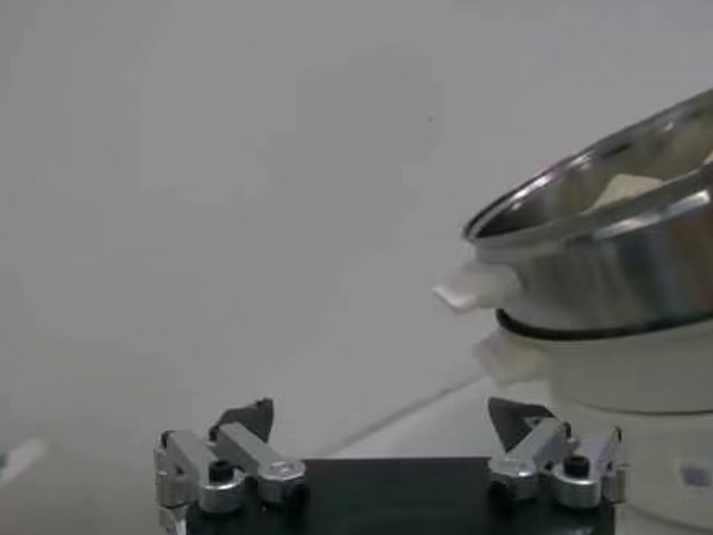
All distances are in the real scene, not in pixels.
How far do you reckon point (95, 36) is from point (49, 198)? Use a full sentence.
Measured point to point, point (95, 36) and point (49, 198) are 20.6 centimetres apart.

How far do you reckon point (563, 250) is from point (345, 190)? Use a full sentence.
Measured point to point, point (563, 250) and point (345, 190) are 40.8 centimetres apart.

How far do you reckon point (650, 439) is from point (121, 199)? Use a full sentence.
Measured point to point, point (650, 439) and point (121, 199) are 62.4 centimetres apart.

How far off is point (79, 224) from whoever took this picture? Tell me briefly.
The photo places point (79, 224) at a depth of 68.0 centimetres.

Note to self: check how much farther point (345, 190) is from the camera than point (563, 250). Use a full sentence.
In this image, point (345, 190) is behind point (563, 250) by roughly 37.7 centimetres.

